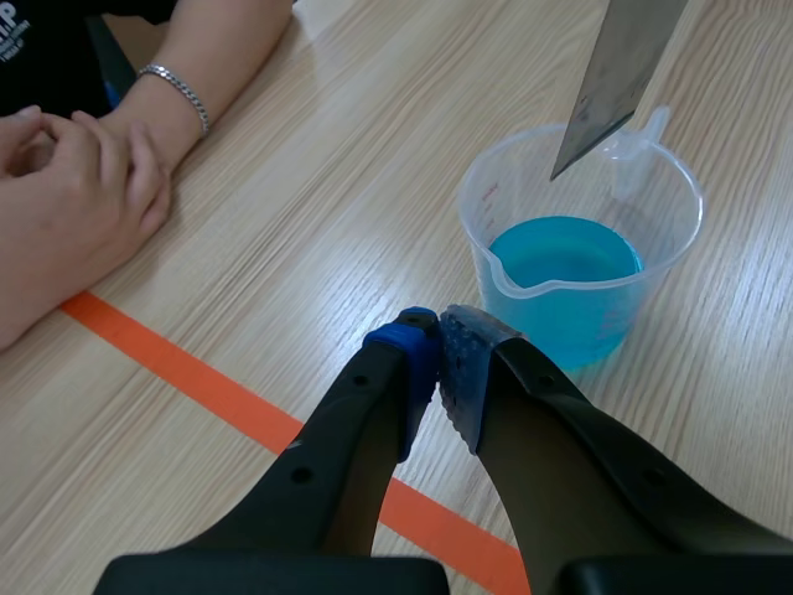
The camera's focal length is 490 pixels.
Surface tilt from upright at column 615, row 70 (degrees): 9
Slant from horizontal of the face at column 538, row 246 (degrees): 36
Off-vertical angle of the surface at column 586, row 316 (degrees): 9
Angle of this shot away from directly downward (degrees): 36
